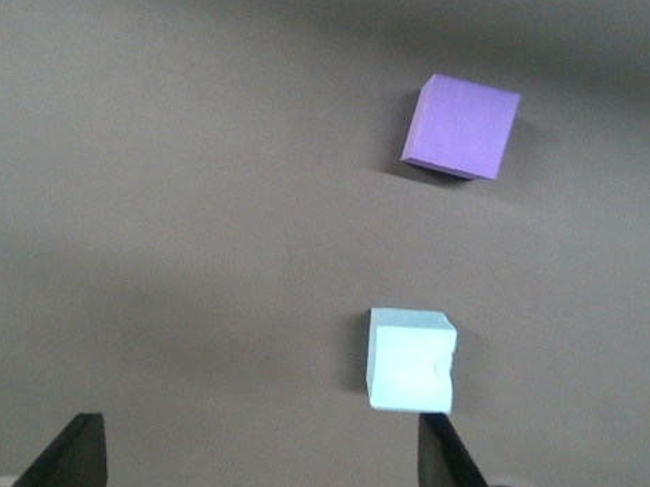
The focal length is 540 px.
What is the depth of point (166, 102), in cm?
45.0
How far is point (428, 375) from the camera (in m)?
0.385
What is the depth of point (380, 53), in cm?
42.9
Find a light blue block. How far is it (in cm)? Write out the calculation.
Position in the image: (410, 341)
Edge pixels: (369, 358), (452, 363)
Span in pixels = √((452 − 369)² + (363 − 358)²) = 83 px
Physical span ≈ 5.9 cm
Depth = focal length × physical span ÷ span in pixels = 540 × 5.9 ÷ 83 = 38.4 cm
